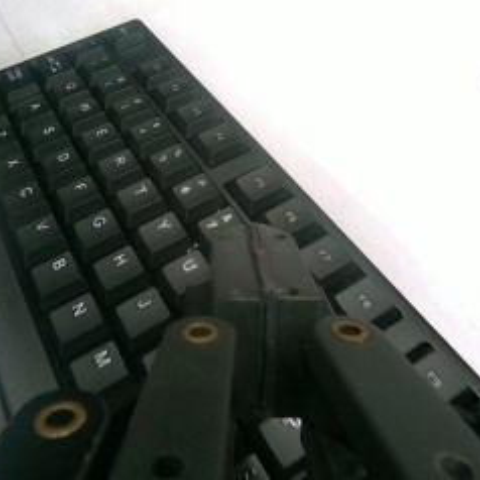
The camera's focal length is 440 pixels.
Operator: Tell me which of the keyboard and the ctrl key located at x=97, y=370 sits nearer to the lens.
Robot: The ctrl key is closest.
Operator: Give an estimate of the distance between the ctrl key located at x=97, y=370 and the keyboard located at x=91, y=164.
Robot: It's about 86 mm.
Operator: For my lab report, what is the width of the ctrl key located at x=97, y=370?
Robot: Something like 15 mm.
